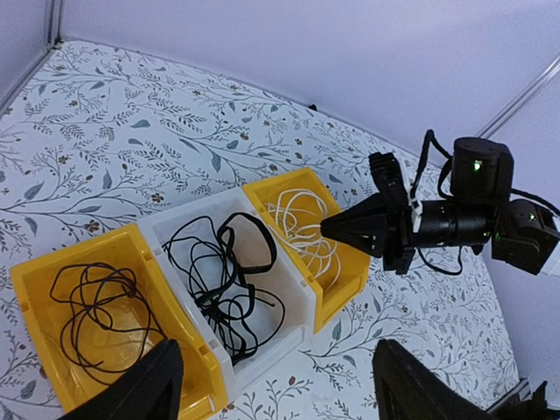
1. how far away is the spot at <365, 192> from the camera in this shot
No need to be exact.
~0.57 meters
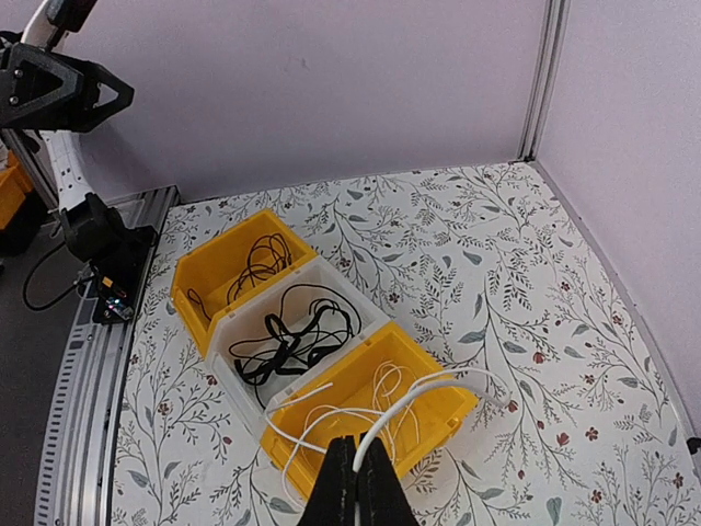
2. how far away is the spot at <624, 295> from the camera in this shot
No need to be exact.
~0.45 meters
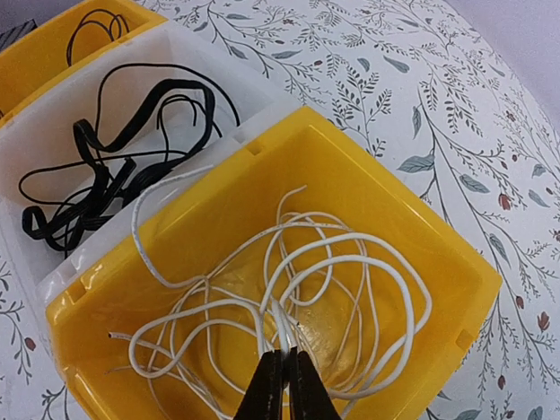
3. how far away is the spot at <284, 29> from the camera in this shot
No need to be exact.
~0.30 meters
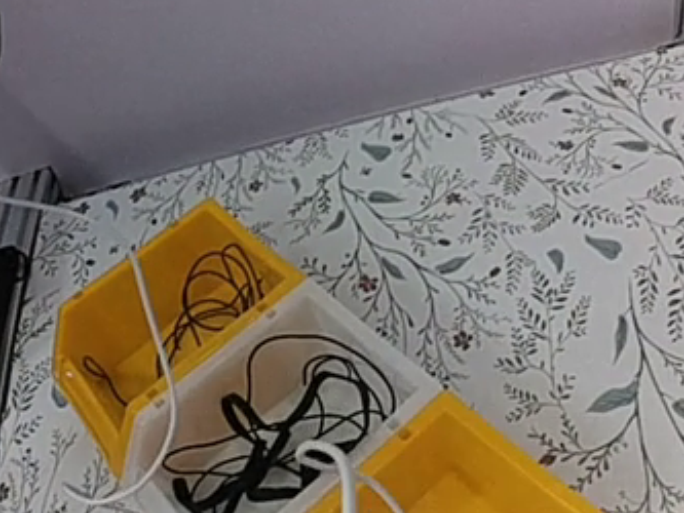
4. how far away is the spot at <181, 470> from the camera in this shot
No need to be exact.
~0.43 meters
